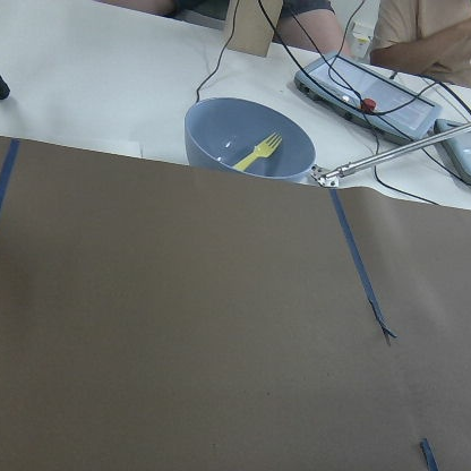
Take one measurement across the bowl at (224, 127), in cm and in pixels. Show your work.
Actual size: about 19.4 cm
Opposite edges: (184, 126), (314, 148)
Size in pixels = sqrt((314 - 184)^2 + (148 - 126)^2) = 132 px
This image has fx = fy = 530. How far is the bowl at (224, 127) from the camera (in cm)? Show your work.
Depth = focal length * actual size / size in pixels = 530 * 19.4 / 132 = 77.9 cm
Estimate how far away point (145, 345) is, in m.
0.466
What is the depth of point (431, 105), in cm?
118.5
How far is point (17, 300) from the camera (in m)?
0.460
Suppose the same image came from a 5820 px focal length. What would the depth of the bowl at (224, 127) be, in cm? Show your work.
Depth = focal length * actual size / size in pixels = 5820 * 19.4 / 132 = 855.4 cm
